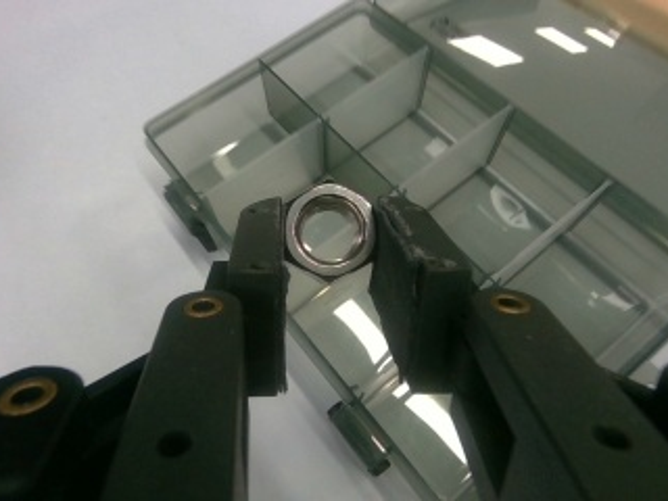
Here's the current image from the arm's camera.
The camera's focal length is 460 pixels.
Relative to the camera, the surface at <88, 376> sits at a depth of 19.0 centimeters.
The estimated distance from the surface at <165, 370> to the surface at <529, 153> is 22.1 centimeters.
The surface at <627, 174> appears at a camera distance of 22.9 centimeters.
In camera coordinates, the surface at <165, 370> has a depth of 6.0 centimeters.
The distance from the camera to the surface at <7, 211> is 22.7 centimeters.
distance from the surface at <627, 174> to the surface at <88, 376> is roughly 26.7 centimeters
